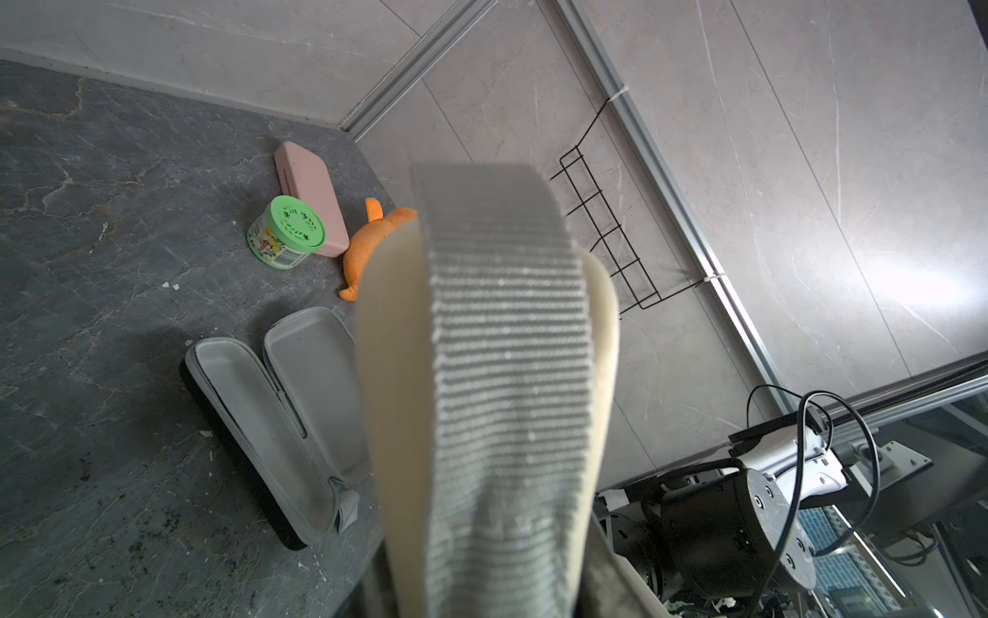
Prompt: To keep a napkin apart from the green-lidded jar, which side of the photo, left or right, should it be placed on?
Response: right

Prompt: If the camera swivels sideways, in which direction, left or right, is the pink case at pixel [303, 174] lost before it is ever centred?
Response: right

